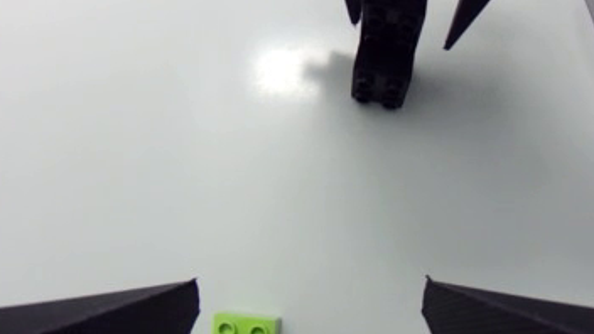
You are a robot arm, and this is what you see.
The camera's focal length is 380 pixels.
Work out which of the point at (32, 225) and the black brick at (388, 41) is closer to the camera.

black brick at (388, 41)

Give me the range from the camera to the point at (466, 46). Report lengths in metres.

0.232

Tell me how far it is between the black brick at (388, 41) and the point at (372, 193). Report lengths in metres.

0.082

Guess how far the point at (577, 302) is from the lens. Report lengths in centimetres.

17.4

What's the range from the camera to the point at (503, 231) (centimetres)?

19.3

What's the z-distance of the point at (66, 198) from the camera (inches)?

8.8

